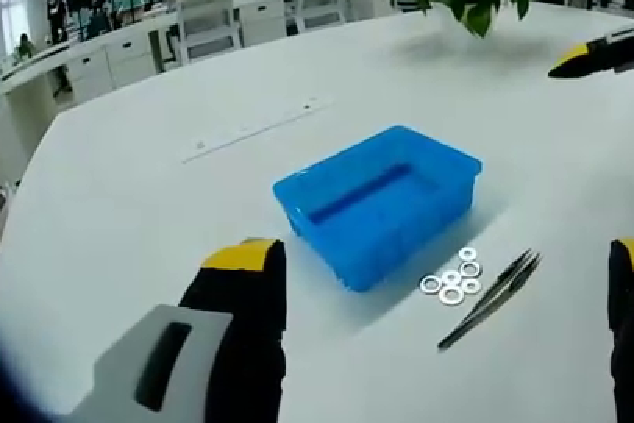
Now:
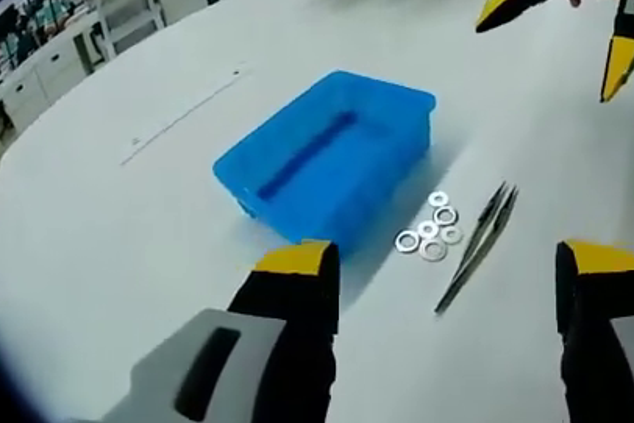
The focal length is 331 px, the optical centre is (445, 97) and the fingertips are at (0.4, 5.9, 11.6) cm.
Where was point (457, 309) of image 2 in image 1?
[462, 348]
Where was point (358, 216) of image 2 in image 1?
[393, 255]
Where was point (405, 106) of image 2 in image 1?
[454, 168]
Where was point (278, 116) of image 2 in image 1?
[341, 155]
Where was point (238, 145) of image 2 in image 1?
[300, 172]
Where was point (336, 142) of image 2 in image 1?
[388, 188]
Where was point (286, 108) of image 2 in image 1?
[349, 150]
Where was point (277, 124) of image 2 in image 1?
[338, 162]
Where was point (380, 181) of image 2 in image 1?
[419, 229]
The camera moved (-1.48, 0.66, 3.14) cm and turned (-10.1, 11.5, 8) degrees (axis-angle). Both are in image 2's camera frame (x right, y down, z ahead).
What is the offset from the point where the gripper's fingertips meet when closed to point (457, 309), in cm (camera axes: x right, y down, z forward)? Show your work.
Match in image 1: (462, 348)
Lens distortion: too large to triangulate
Estimated depth ~ 18.0 cm
Right of the camera ~ 0.7 cm
Down from the camera ~ 13.5 cm
From the fingertips = (right, down, depth) - fingertips = (0.7, 13.5, 18.0) - (0.4, 5.9, 11.6) = (0.3, 7.6, 6.4) cm
If I closed now, would that point be between the fingertips? no
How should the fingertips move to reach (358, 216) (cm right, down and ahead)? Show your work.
Match in image 1: (393, 255)
Lens distortion: too large to triangulate
Estimated depth ~ 21.9 cm
Right of the camera ~ -6.2 cm
Down from the camera ~ 8.4 cm
From the fingertips = (right, down, depth) - fingertips = (-6.2, 8.4, 21.9) - (0.4, 5.9, 11.6) = (-6.6, 2.5, 10.3) cm
If I closed now, would that point be between the fingertips? no
